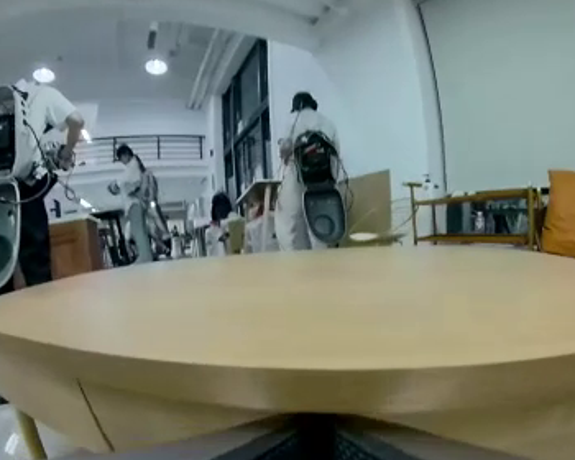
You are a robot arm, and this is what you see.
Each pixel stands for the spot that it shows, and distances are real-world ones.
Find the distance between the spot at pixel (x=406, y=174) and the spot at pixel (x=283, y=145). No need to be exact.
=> 0.99 m
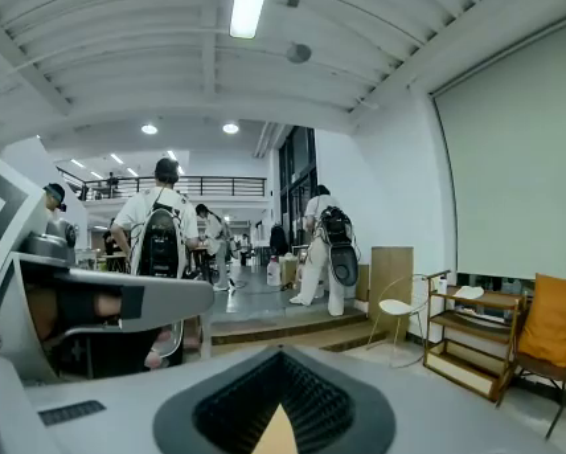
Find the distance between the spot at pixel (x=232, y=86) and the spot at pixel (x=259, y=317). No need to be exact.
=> 2.69 m
